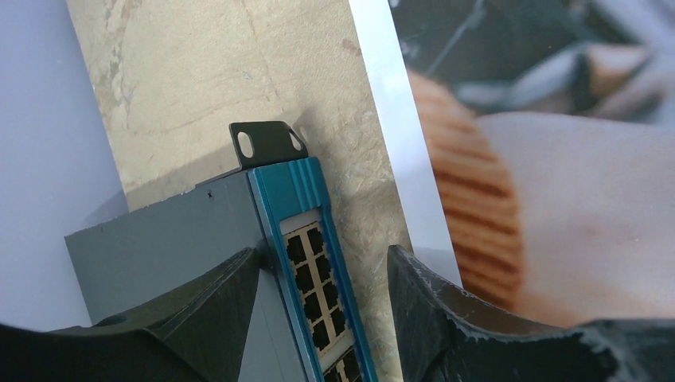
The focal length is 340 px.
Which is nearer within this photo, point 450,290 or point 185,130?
point 450,290

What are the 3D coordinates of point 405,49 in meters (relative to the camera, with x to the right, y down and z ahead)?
(0.024, -0.056, 0.132)

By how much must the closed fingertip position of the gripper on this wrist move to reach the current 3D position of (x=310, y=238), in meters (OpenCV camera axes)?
(-0.008, -0.004, 0.016)

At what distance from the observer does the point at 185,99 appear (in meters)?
0.233

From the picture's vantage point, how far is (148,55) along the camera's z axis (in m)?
0.249

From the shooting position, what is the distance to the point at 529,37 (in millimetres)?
108

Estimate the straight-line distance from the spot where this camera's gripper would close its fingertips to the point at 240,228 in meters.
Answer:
0.040

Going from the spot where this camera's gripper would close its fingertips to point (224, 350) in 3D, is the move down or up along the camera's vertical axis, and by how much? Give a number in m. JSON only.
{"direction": "down", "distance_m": 0.020}

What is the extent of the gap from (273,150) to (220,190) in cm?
3.1

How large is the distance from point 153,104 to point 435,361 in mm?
268

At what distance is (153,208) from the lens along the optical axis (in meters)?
0.199

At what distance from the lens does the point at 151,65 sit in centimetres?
25.0

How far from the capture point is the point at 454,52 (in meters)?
0.123

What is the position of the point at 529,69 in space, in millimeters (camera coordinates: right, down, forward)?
(61, -40, 110)

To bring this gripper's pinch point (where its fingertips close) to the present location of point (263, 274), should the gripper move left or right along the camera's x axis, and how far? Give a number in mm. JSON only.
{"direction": "left", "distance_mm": 28}

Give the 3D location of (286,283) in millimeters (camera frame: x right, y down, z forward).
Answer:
(-24, 38, 144)

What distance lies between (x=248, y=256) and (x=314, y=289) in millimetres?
46

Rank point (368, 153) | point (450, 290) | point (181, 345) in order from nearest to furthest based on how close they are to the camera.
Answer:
point (181, 345) → point (450, 290) → point (368, 153)

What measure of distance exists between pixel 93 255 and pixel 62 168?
11.7 cm

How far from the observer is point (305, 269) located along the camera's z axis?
6.21 inches

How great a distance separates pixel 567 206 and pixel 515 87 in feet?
0.140

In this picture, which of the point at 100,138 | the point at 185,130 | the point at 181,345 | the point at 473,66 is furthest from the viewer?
the point at 100,138

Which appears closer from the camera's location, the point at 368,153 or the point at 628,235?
the point at 628,235

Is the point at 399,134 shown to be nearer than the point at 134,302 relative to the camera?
Yes

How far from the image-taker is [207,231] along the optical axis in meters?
0.170

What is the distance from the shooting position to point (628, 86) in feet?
0.317
